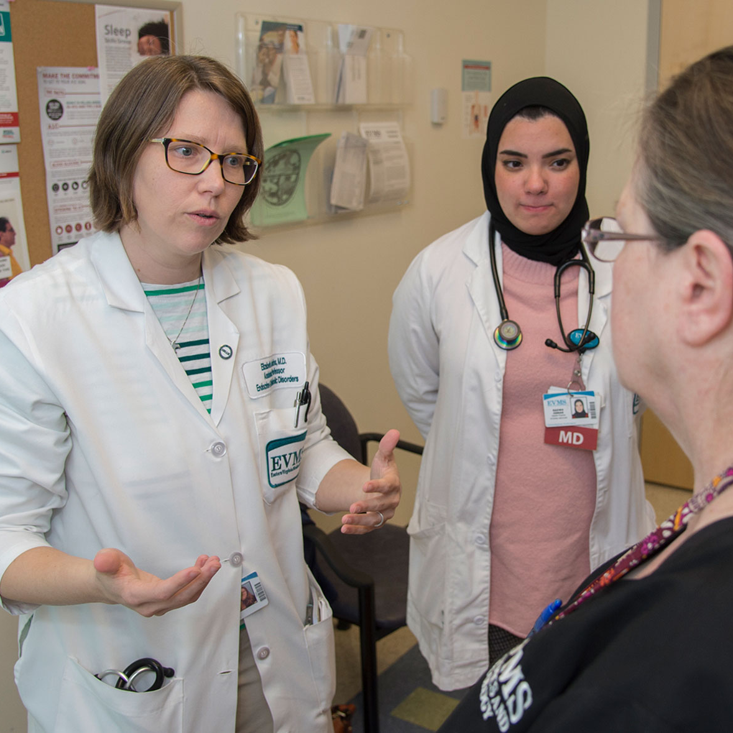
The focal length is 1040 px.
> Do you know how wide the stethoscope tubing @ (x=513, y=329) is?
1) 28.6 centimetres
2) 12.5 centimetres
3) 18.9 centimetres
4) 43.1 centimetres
3
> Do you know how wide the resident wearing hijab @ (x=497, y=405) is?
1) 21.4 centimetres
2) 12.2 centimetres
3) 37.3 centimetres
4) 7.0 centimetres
3
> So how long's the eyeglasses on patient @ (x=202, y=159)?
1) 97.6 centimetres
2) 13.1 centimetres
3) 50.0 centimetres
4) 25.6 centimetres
2
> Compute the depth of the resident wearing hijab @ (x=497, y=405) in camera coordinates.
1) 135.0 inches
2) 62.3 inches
2
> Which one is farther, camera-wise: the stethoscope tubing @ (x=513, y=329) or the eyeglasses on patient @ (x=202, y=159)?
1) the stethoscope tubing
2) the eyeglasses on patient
1
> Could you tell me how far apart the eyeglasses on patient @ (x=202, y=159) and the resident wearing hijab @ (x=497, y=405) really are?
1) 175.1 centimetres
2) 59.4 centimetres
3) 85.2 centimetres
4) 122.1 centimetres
2
